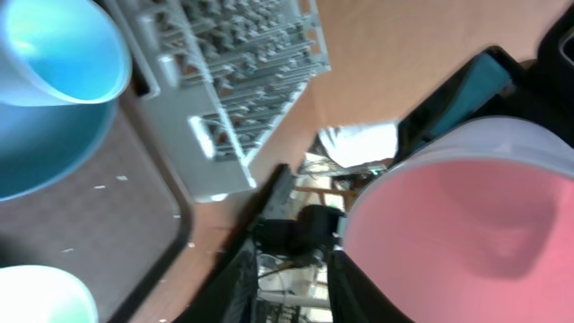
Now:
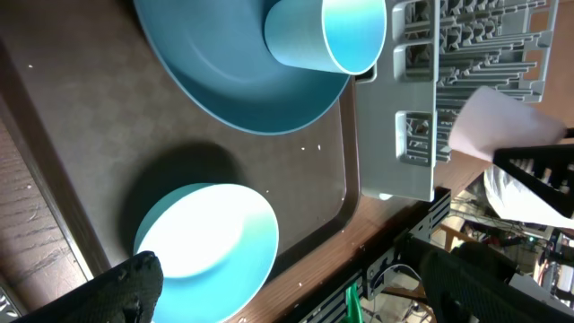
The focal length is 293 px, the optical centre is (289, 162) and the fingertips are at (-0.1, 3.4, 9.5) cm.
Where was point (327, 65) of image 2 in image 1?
[54, 100]
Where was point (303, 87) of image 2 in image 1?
[61, 124]
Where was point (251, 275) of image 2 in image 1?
out of view
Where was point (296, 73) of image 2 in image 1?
[43, 112]
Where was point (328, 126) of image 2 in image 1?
[125, 152]
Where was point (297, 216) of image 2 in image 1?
[125, 257]
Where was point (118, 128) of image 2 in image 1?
out of view
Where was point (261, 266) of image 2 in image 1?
out of view
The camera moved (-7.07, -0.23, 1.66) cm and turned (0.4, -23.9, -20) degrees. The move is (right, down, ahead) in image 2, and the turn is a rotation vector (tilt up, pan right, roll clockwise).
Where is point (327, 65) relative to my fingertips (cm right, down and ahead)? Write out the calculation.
Match in image 1: (54, 100)
Lens distortion: small
Without the rotation = (54, 100) rotated by (-0.4, 23.9, 20) degrees = (236, 69)
Parallax in x = 236 - 327 = -91 px
Pixels from centre = 236 - 289 = -53 px
Depth = (focal length * move right - pixels from centre * move ahead) / parallax = (293 * (-7.07) - (-53) * 1.66) / (-91) = (-2071.51 - (-87.98)) / (-91) = -1983.53 / (-91) = 21.8 cm
Right of the camera = (x - centre x) * depth / focal length = (327 - 289) * 21.8 / 293 = 2.8 cm
Down from the camera = (y - centre y) * depth / focal length = (65 - 162) * 21.8 / 293 = -7.2 cm
From the fingertips = (right, down, depth) - fingertips = (2.8, -7.2, 21.8) - (-0.1, 3.4, 9.5) = (2.9, -10.6, 12.3) cm
Would the fingertips close on that exact spot? no
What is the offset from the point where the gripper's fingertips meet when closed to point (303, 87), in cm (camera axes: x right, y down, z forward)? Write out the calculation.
Match in image 1: (61, 124)
Lens distortion: small
Without the rotation = (61, 124) rotated by (-0.4, 23.9, 20) degrees = (234, 89)
Parallax in x = 234 - 303 = -69 px
Pixels from centre = 234 - 289 = -55 px
Depth = (focal length * move right - pixels from centre * move ahead) / parallax = (293 * (-7.07) - (-55) * 1.66) / (-69) = (-2071.51 - (-91.3)) / (-69) = -1980.21 / (-69) = 28.7 cm
Right of the camera = (x - centre x) * depth / focal length = (303 - 289) * 28.7 / 293 = 1.4 cm
Down from the camera = (y - centre y) * depth / focal length = (87 - 162) * 28.7 / 293 = -7.3 cm
From the fingertips = (right, down, depth) - fingertips = (1.4, -7.3, 28.7) - (-0.1, 3.4, 9.5) = (1.5, -10.7, 19.2) cm
Would the fingertips close on that exact spot? no
